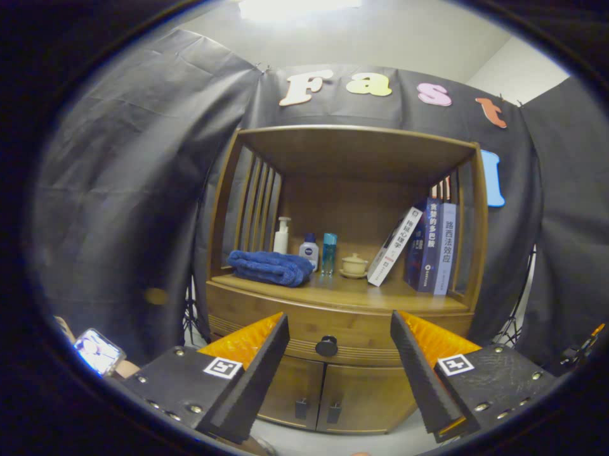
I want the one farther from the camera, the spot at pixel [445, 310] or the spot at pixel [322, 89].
Probably the spot at pixel [322, 89].
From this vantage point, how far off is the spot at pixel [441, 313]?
Close to 28.6cm.
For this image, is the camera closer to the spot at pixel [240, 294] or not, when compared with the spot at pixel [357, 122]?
Yes
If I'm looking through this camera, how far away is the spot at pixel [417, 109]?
Somewhere near 73.7cm.
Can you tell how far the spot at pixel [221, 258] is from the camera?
44.3cm.
